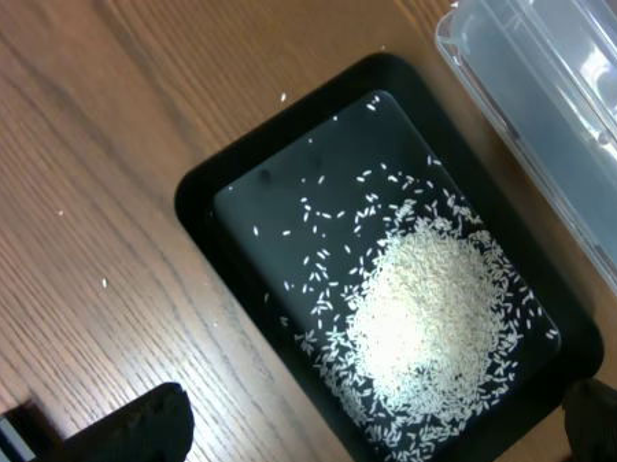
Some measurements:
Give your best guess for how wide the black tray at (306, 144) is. It measures about 20.0 cm.
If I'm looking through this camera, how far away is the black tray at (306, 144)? The black tray at (306, 144) sits about 32.9 cm away.
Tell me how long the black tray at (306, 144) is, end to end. About 28.7 cm.
